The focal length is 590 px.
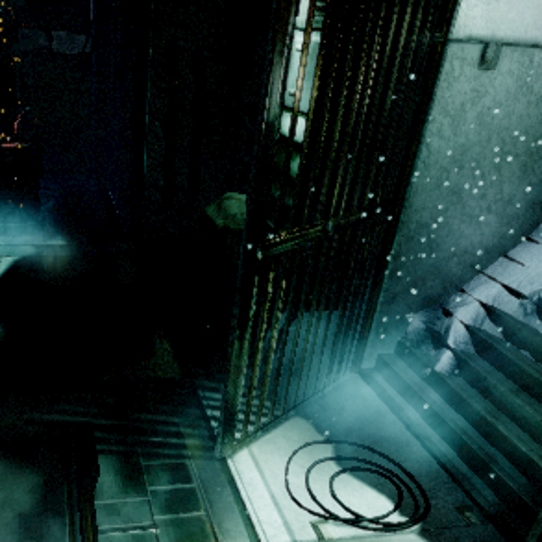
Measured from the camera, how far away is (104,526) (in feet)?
10.4

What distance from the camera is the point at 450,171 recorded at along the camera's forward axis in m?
4.97

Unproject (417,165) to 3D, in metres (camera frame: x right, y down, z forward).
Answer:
(1.03, -0.72, 4.85)

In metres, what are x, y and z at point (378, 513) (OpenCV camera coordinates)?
(0.67, 1.54, 3.70)

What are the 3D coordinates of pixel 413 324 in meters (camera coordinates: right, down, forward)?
(1.16, 0.50, 5.31)

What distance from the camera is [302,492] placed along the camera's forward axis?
3.76 meters

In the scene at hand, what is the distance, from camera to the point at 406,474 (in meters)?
4.11

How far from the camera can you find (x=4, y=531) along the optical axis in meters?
2.97

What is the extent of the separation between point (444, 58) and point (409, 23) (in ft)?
1.23

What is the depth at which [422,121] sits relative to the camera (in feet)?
15.5

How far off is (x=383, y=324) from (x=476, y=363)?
823 millimetres

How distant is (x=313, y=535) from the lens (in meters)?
3.41

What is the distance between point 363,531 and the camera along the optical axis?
352 cm

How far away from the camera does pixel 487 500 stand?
3.94m
